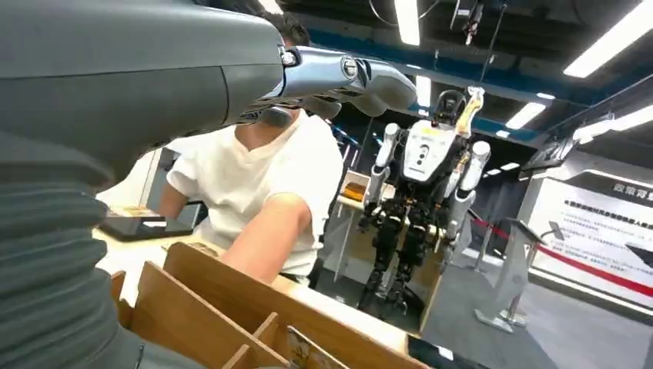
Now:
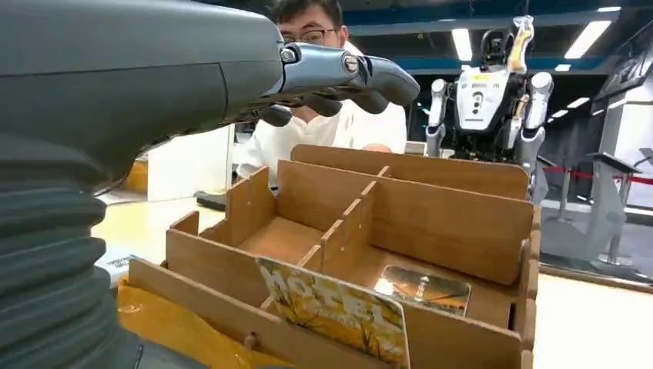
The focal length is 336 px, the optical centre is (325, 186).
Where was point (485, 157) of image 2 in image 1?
[420, 207]
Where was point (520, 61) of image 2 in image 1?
[467, 127]
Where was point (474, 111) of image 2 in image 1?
[418, 162]
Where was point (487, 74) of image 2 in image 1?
[437, 131]
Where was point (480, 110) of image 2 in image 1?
[423, 162]
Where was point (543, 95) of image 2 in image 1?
[480, 162]
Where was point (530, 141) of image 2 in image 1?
[462, 202]
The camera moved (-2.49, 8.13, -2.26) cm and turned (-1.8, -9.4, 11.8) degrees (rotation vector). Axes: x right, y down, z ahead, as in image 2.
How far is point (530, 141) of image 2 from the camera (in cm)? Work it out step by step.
Match in image 1: (462, 202)
Lens distortion: small
With the camera's turn undone = (462, 202) rotated by (1.8, 9.4, -11.8) degrees = (531, 156)
Parallax in y = 156 - 141 = 15 px
Pixels from centre = 156 - 186 = -30 px
Depth = (focal length × move down - pixels from centre × move ahead) / parallax = (336 × 8.13 - (-30) × (-2.26)) / 15 = (2731.68 - 67.8) / 15 = 2663.88 / 15 = 177.6 cm
